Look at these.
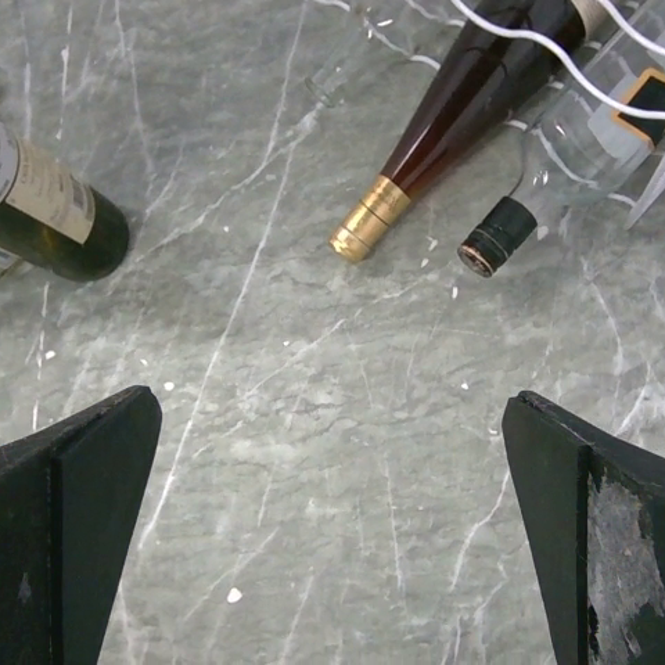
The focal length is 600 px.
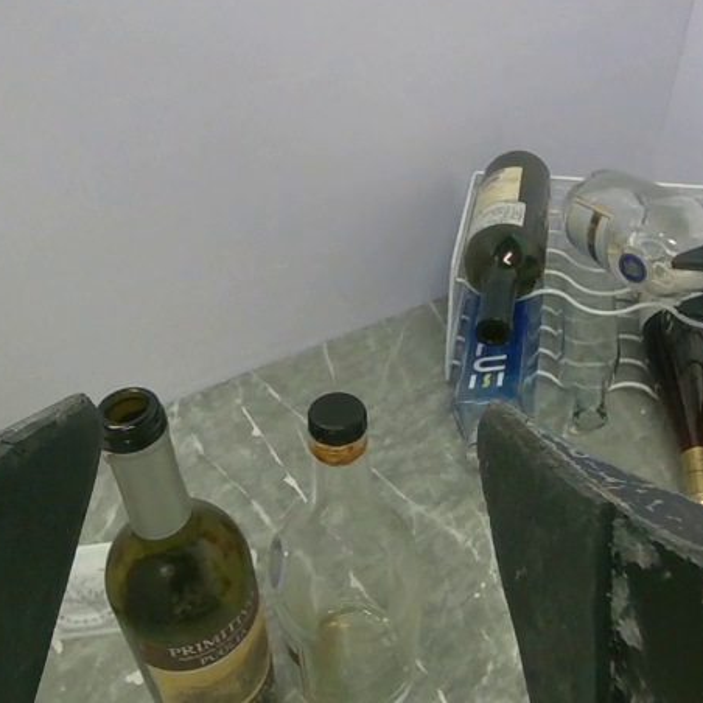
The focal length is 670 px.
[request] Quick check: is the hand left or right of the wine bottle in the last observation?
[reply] Right.
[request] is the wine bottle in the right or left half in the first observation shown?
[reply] Right.
